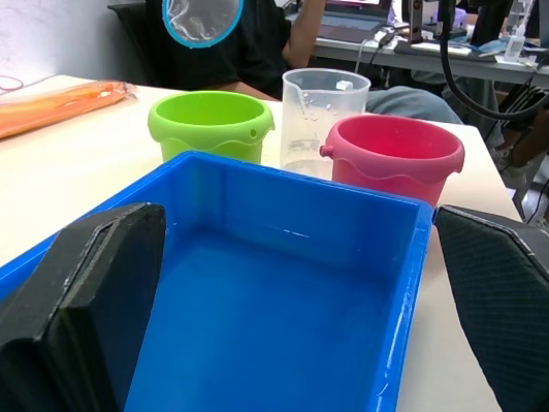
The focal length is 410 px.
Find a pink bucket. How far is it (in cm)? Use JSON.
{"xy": [385, 160], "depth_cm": 31.7}
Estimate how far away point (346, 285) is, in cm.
30.6
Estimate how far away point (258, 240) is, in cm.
34.2
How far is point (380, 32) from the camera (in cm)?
122.6
